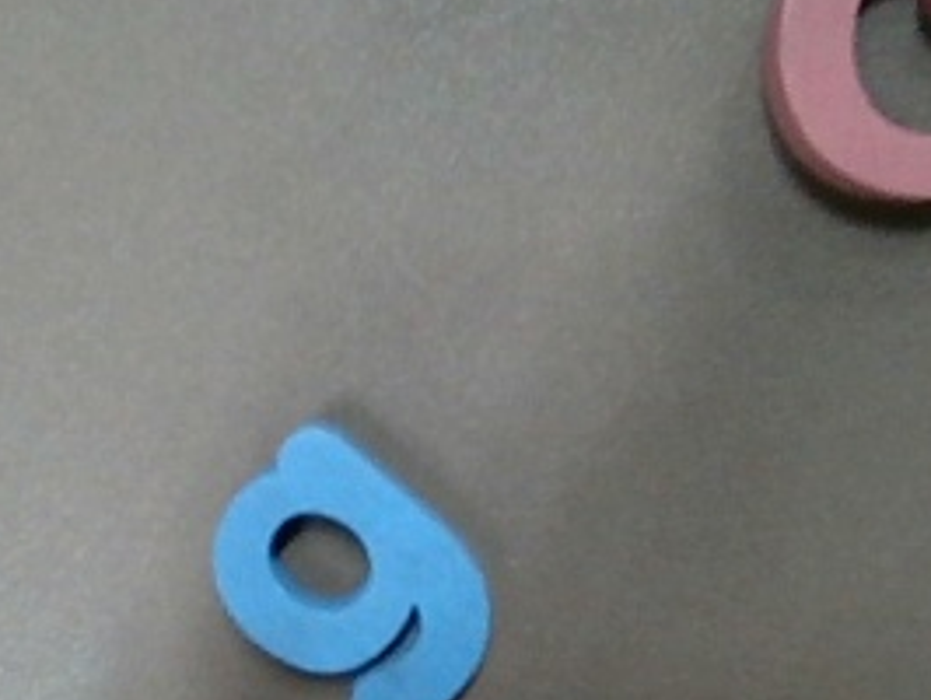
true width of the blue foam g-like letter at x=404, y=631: 2.3 cm.
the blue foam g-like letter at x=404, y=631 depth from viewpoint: 15.4 cm.
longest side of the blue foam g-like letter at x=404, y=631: 3.2 cm.
